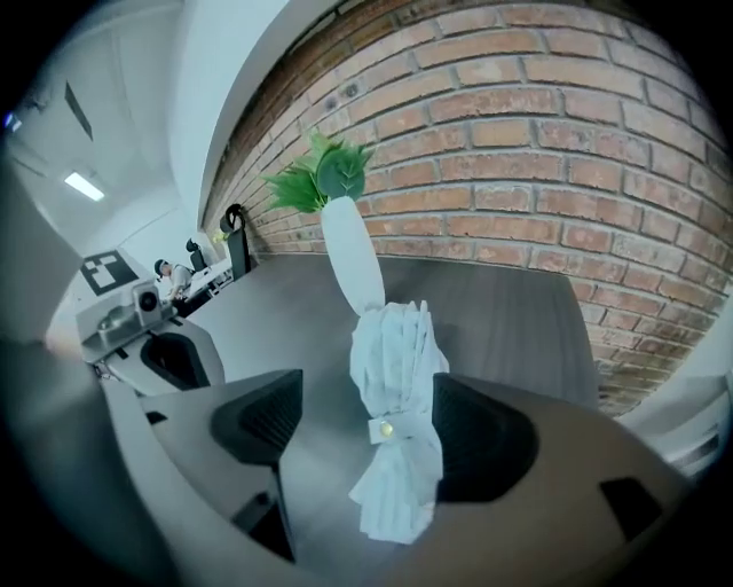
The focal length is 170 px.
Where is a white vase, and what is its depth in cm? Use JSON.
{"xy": [349, 249], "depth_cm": 25.1}
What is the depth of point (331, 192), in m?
0.209
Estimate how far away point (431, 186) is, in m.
0.324
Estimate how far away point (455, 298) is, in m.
0.297
